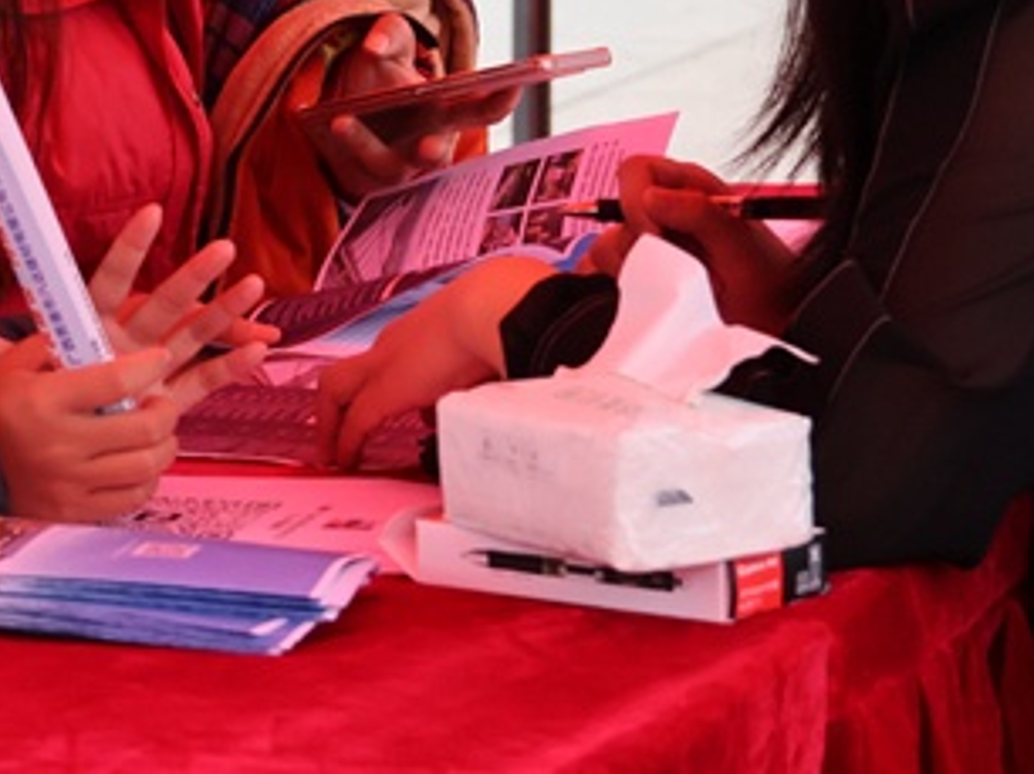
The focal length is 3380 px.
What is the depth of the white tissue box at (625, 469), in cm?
153.4
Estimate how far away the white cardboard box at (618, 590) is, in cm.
155.8
